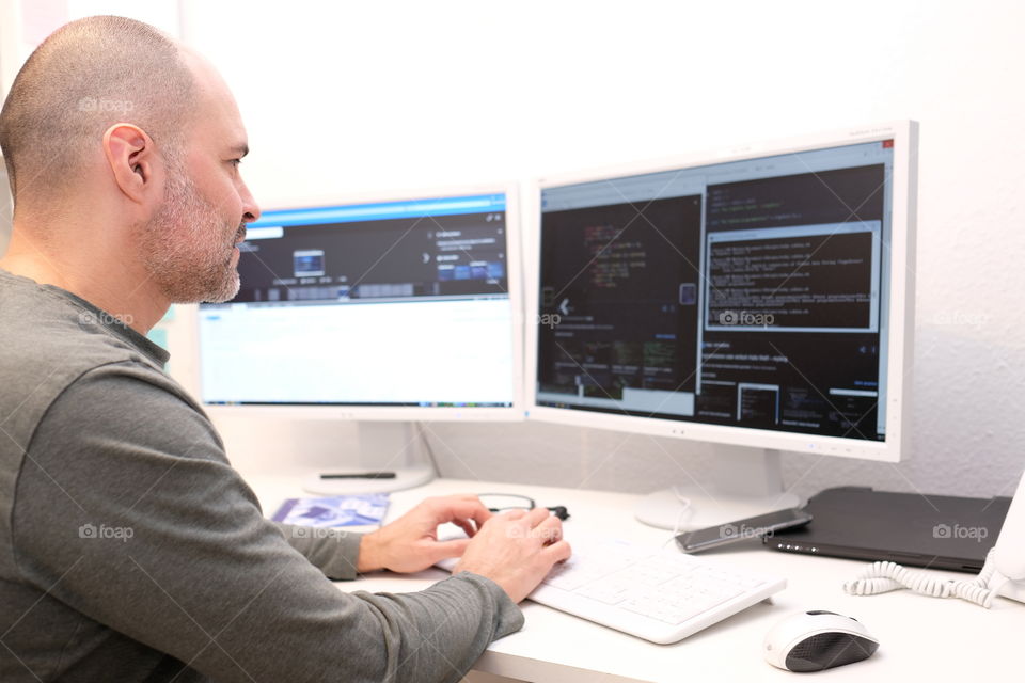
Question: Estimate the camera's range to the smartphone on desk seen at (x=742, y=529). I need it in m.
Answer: About 1.34m.

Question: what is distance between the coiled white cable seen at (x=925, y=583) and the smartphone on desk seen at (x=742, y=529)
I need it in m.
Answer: About 0.22m.

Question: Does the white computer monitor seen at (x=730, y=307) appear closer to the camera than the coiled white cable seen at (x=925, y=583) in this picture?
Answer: No.

